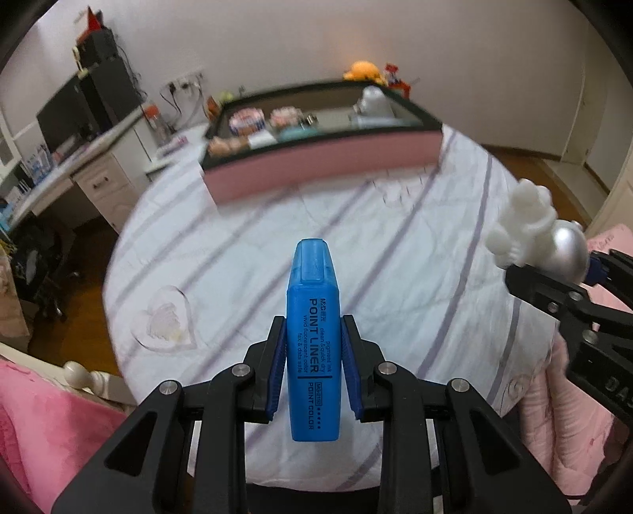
(1) how far the spot at (195, 350) from the spot at (140, 189)
Answer in cm. No need to be exact. Use a full sentence.
Solution: The real-world distance between the spot at (195, 350) and the spot at (140, 189) is approximately 114 centimetres.
(2) Say how far the spot at (330, 69) is from the spot at (203, 337). Answer in cm. No need to be exact. Use a full sentence.
Solution: The segment joining the spot at (330, 69) and the spot at (203, 337) has a length of 143 centimetres.
(3) what depth is the spot at (330, 69) at
Answer in cm. No need to be exact. Use a full sentence.
Solution: From where the picture was taken, the spot at (330, 69) is about 104 centimetres away.
(4) Compute the depth of the spot at (203, 337) in camera coordinates. Answer in cm. No need to be exact. Use a full sentence.
Solution: From the viewpoint of this photo, the spot at (203, 337) is 17 centimetres away.
